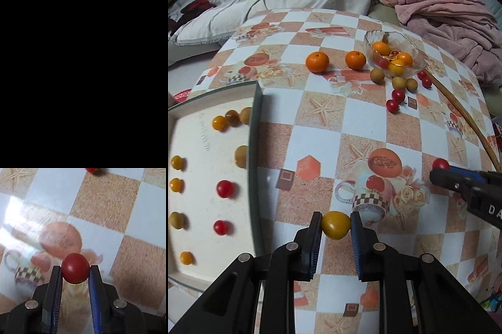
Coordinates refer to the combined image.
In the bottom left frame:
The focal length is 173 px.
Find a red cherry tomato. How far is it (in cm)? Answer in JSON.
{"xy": [75, 268], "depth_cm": 11.2}
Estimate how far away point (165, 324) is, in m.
0.057
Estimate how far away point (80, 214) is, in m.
0.196
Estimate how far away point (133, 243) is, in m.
0.174
